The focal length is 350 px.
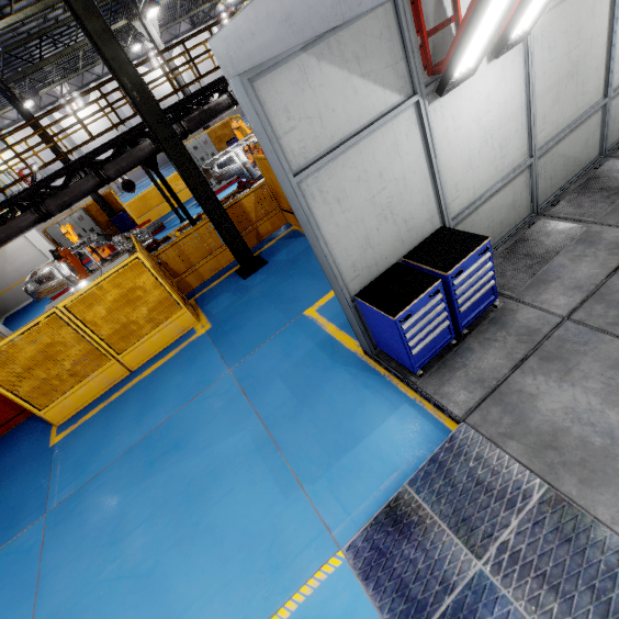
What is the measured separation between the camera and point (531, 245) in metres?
5.76

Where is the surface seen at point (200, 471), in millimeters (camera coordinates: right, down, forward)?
(-1714, 2544, 5526)

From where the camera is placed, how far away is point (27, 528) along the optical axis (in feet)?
20.4

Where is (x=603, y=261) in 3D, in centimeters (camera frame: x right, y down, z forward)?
(417, -68, 494)

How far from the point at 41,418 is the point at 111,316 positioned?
138 inches

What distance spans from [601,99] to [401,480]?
23.5ft

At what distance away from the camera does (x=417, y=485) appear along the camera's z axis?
3929 mm

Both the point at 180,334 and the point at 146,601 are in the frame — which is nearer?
the point at 146,601

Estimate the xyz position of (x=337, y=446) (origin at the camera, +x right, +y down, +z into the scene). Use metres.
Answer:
(0.39, 1.89, 4.84)

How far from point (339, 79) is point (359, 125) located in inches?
20.0

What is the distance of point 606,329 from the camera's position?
4210 millimetres

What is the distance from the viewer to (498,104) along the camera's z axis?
4918 mm

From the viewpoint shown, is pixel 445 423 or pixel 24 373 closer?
pixel 445 423

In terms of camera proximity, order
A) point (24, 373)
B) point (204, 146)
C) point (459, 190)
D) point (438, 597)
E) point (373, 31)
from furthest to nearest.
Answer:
1. point (204, 146)
2. point (24, 373)
3. point (459, 190)
4. point (373, 31)
5. point (438, 597)

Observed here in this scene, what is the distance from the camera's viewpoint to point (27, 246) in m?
17.1

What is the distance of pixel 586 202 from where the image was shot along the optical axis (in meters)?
5.95

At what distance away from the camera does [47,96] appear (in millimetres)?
28995

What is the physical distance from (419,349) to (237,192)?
13.9 metres

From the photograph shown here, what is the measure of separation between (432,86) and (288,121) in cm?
197

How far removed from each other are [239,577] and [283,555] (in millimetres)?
588

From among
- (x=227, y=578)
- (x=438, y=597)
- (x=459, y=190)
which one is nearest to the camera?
(x=438, y=597)

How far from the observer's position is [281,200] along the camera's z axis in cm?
1059

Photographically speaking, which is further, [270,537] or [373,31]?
[270,537]
